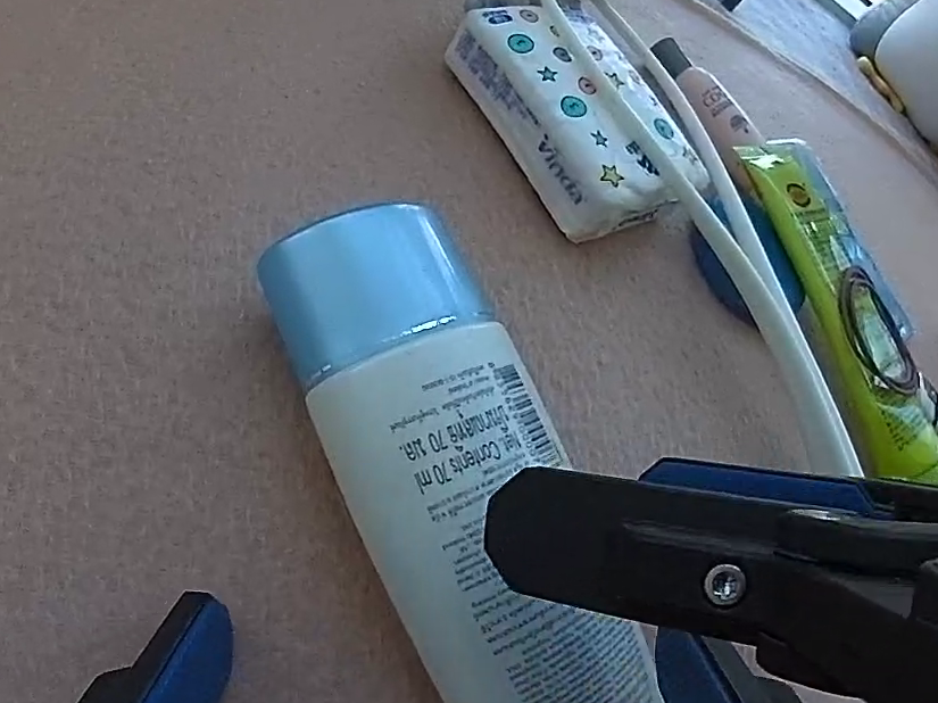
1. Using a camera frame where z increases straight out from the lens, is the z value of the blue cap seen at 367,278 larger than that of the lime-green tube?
no
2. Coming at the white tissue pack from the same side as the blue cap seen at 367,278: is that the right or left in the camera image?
left
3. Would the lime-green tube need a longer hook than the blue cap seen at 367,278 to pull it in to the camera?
yes
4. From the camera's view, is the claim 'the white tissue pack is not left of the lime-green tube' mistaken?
yes
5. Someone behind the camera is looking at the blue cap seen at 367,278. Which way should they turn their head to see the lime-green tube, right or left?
right
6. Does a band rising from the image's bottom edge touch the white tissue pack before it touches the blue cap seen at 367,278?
no
